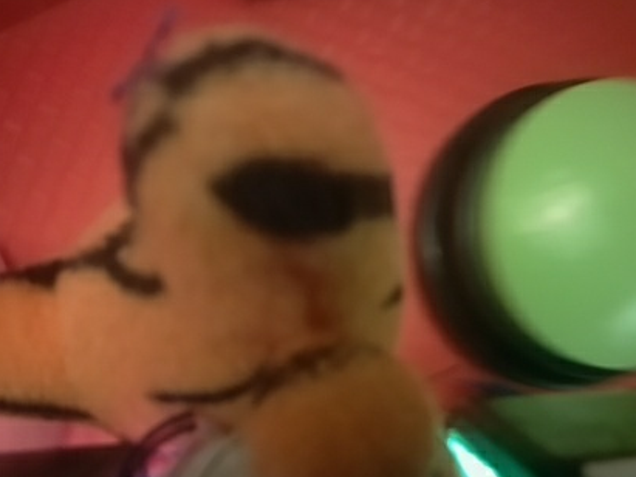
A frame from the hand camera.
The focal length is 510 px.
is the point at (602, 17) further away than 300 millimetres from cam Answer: nope
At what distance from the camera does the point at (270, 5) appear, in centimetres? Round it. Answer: 15
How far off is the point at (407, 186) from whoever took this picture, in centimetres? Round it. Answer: 15
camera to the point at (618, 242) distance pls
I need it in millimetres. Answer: 119
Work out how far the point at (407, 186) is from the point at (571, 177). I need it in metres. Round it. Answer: 0.05
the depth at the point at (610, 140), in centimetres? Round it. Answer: 12
